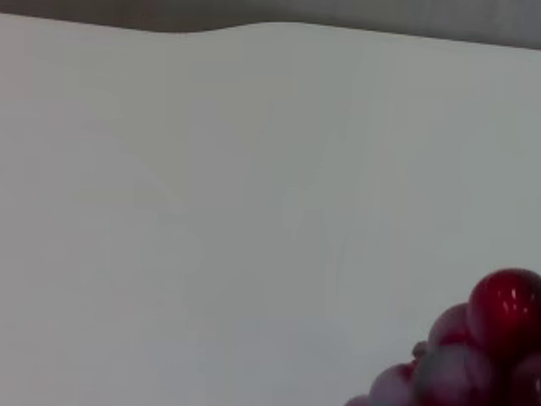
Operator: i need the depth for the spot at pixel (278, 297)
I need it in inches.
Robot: About 13.9 inches.
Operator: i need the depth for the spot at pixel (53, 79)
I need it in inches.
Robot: About 17.6 inches.
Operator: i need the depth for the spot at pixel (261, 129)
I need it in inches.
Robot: About 16.9 inches.
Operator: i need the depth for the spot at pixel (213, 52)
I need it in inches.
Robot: About 18.5 inches.
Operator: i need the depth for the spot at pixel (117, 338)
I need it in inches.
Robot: About 13.2 inches.
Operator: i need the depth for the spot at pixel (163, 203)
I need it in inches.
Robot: About 15.3 inches.
